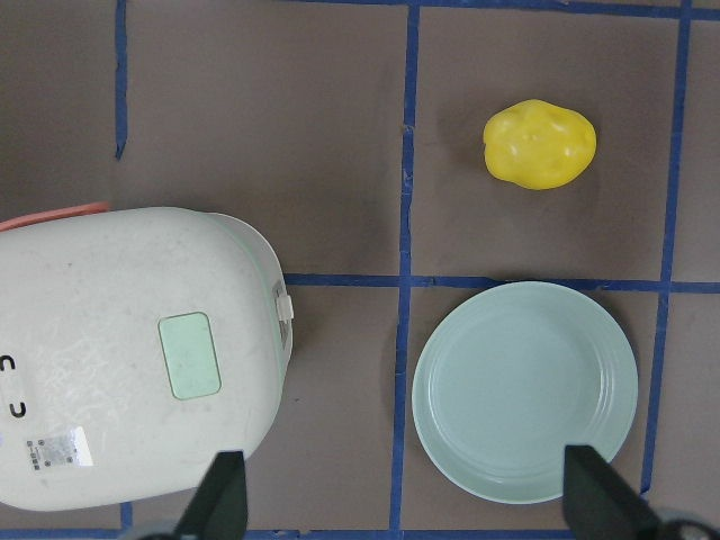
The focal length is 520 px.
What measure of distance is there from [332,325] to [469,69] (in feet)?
0.817

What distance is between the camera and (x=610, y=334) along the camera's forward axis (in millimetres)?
450

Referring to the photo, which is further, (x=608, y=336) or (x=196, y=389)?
(x=608, y=336)

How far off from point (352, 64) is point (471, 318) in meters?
0.238

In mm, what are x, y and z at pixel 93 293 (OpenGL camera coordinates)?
(-139, -14, -264)

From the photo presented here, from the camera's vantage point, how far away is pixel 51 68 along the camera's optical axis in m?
0.427

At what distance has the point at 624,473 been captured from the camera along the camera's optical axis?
482mm

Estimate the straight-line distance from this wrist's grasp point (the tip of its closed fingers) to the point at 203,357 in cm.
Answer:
14.8

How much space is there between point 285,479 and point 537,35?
1.467 feet

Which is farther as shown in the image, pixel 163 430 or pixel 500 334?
pixel 500 334

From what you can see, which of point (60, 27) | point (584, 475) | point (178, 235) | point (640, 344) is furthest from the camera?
point (640, 344)

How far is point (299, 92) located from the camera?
436mm

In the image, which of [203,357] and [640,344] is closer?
[203,357]

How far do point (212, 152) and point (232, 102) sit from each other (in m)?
0.045

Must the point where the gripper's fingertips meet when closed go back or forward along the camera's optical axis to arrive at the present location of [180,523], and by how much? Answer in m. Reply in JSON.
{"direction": "back", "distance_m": 0.047}

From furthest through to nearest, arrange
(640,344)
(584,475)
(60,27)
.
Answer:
1. (640,344)
2. (60,27)
3. (584,475)

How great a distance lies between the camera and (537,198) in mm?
452

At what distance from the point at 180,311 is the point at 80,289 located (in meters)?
0.051

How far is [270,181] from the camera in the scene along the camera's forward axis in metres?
0.443

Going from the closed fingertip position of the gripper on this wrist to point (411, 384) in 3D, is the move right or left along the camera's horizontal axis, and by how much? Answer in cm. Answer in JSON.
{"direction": "right", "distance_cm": 2.9}

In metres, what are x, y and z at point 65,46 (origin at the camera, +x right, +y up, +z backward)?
(-0.248, 0.181, -0.426)

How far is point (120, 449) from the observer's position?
27.4 centimetres

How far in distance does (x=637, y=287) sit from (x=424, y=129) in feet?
0.775

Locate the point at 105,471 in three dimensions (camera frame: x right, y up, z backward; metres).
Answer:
(-0.140, -0.110, -0.277)

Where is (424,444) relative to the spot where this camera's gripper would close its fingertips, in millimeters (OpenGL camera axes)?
(39, -93, -287)

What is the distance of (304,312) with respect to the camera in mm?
456

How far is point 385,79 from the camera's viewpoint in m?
0.438
